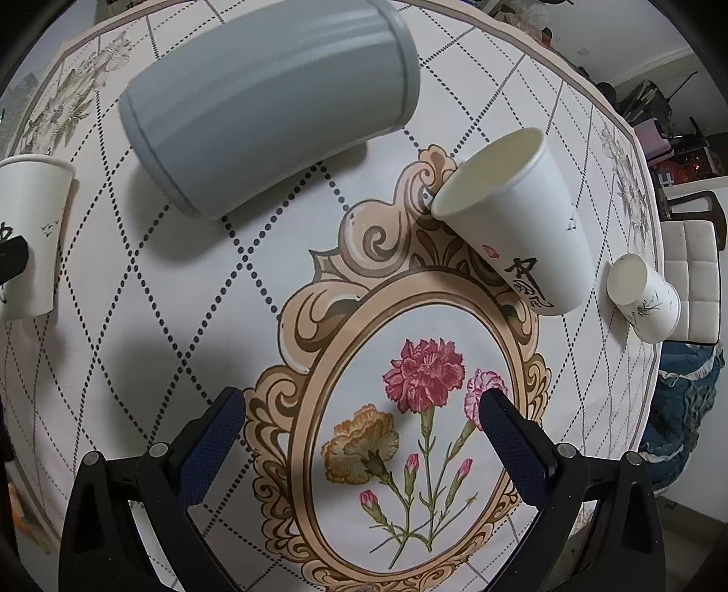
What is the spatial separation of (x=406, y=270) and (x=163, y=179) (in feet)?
0.392

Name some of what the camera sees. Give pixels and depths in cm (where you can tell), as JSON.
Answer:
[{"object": "small cup", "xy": [646, 296]}, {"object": "grey mug", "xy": [269, 105], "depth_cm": 6.5}]

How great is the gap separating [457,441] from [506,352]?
0.065 m

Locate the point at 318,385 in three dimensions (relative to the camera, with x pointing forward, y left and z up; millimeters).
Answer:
(139, 22, -39)

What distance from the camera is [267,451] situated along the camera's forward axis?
0.437 ft

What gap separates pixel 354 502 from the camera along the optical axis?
0.480ft

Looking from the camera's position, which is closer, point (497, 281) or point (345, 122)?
point (345, 122)

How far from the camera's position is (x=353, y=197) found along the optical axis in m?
0.138

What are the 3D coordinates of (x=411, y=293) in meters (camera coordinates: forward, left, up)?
(0.147, -0.026, 0.008)

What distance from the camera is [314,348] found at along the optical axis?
137 millimetres

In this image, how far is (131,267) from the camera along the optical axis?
0.370ft

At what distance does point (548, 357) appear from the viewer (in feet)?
0.577

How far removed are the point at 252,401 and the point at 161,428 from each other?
6.3cm

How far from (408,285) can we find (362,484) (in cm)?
12.1

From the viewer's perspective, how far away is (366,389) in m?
0.144

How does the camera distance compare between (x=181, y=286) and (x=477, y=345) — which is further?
(x=477, y=345)

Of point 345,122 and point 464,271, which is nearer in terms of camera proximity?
point 345,122

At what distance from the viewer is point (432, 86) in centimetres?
14.5
